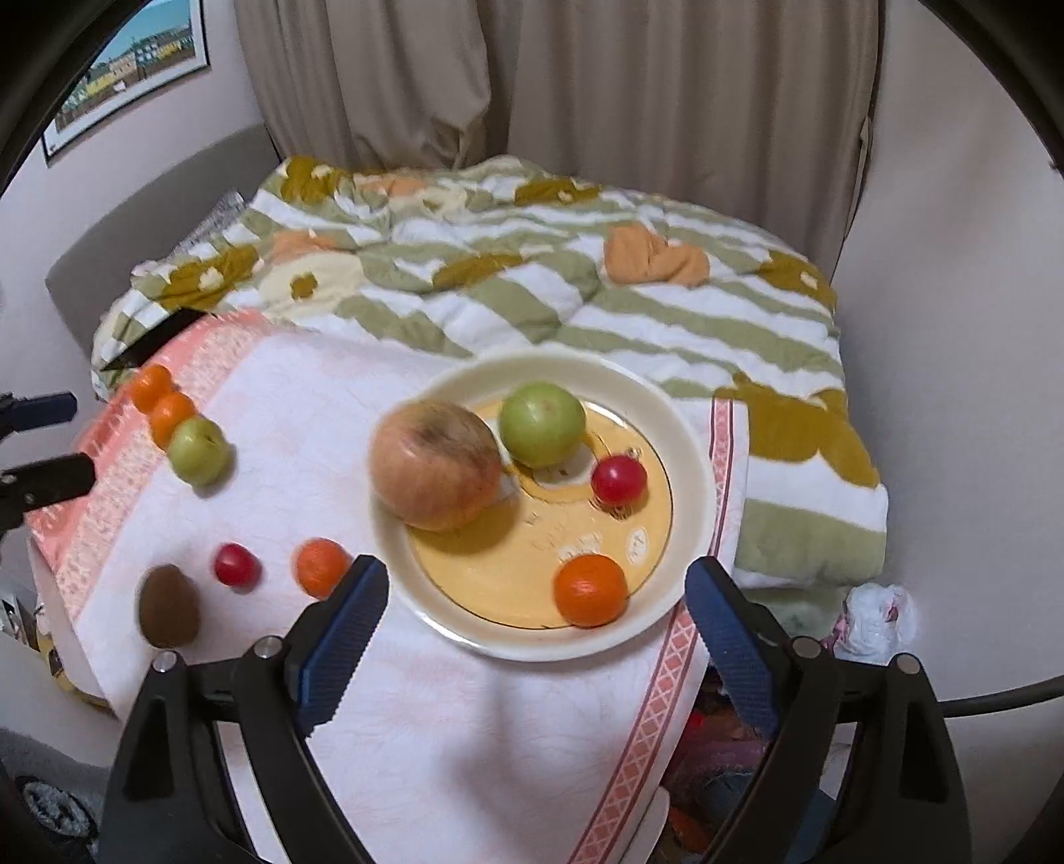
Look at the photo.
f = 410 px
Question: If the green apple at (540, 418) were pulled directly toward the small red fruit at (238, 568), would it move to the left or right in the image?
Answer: left

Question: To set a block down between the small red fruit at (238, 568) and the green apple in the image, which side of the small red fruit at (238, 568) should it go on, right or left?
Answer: right

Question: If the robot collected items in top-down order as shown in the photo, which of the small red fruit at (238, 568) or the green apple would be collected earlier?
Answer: the green apple

